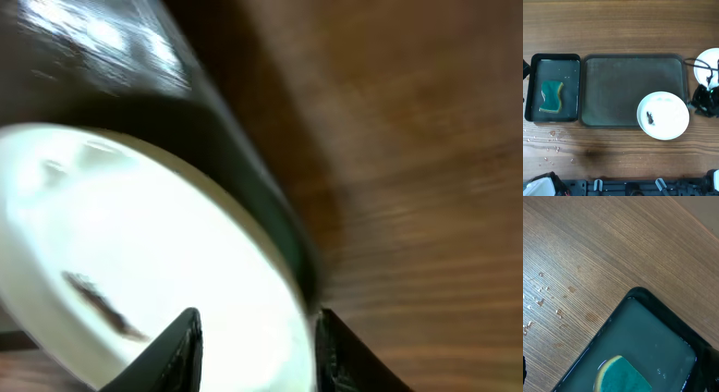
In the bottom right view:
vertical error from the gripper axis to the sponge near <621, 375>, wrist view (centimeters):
down: 13.8
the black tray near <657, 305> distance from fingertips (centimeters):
22.5
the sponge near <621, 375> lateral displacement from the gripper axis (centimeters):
right: 1.2
